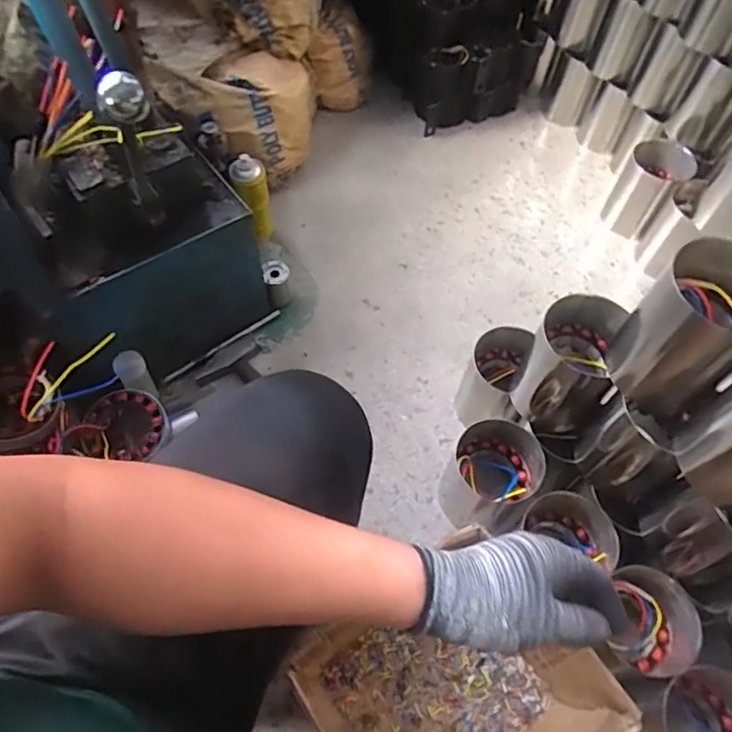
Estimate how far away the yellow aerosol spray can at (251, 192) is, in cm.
110.1
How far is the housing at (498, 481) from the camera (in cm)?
87.0
